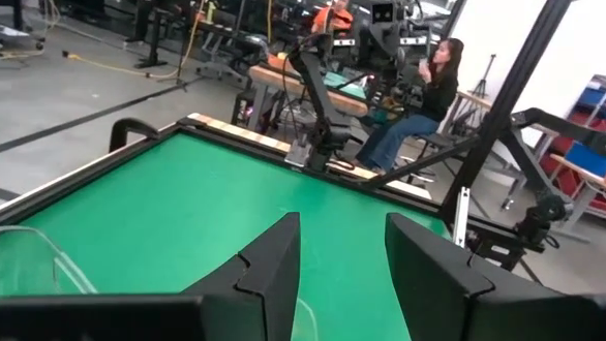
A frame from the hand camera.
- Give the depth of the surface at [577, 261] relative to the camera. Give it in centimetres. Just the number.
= 310.9
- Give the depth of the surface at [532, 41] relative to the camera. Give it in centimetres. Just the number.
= 70.8
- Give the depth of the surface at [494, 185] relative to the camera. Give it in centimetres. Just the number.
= 395.2
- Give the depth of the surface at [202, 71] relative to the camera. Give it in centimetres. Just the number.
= 460.2
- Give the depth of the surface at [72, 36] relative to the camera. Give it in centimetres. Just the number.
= 439.2
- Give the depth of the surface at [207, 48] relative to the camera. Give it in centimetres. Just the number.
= 453.9
